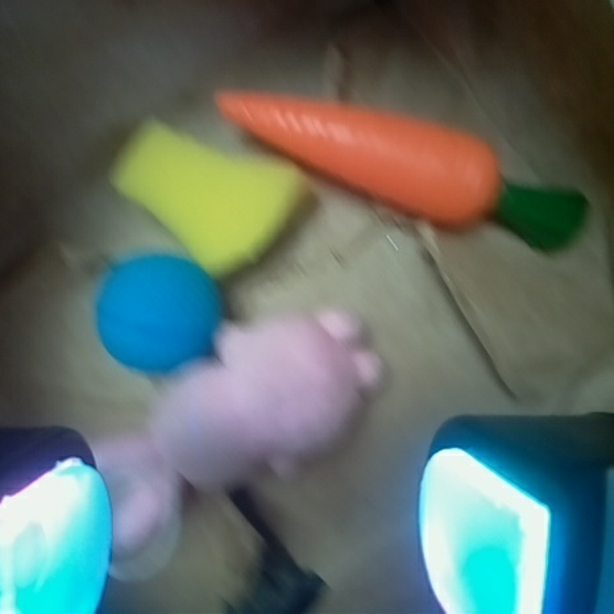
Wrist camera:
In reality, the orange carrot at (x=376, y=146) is 0.029 metres wide.
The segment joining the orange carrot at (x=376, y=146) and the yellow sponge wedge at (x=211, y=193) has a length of 0.055 metres.
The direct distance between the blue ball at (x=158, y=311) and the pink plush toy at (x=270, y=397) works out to 0.042 metres.
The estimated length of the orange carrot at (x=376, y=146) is 0.132 metres.
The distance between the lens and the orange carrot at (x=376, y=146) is 0.137 metres.
